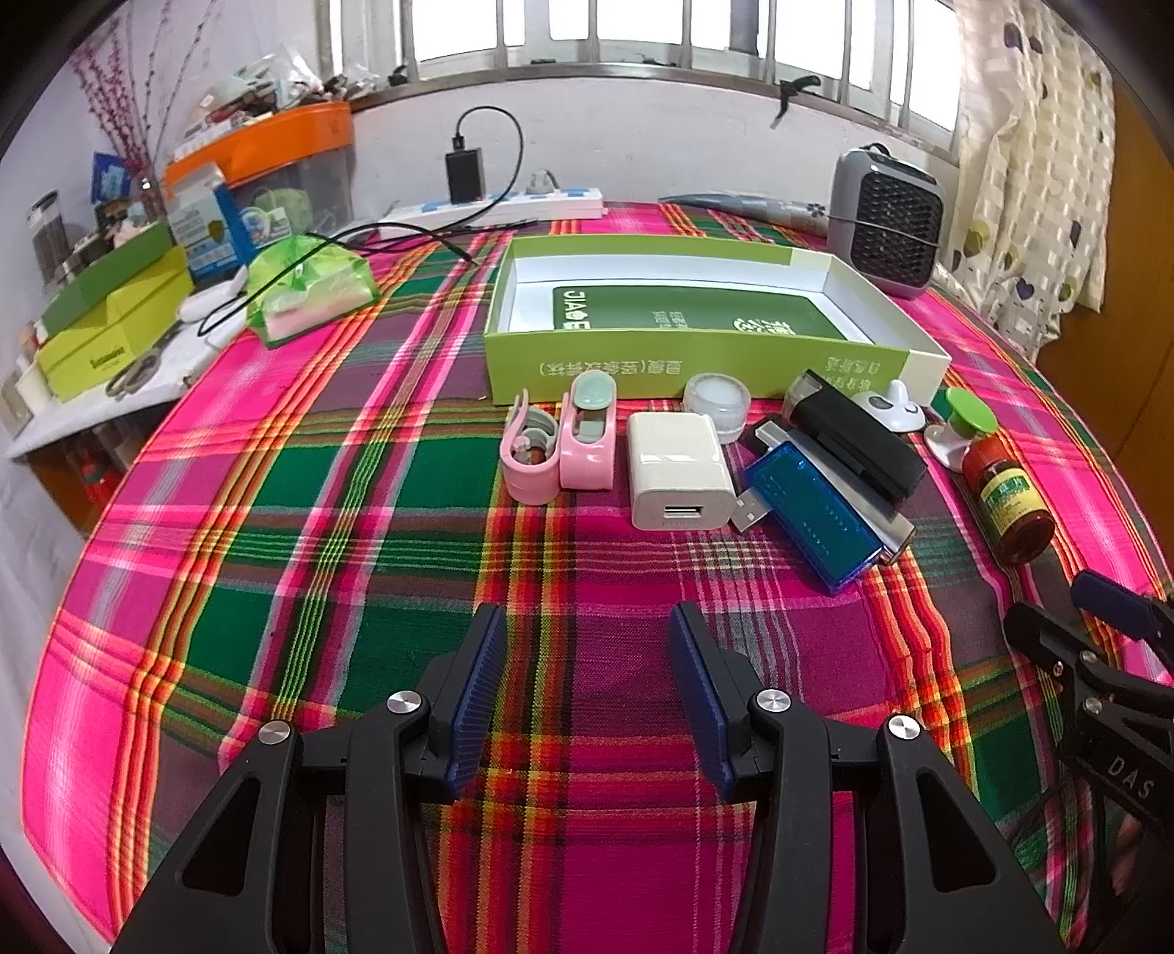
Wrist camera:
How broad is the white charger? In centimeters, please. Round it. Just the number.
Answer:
3
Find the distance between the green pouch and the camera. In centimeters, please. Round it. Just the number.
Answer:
24
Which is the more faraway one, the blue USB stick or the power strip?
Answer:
power strip
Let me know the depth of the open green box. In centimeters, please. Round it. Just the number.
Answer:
18
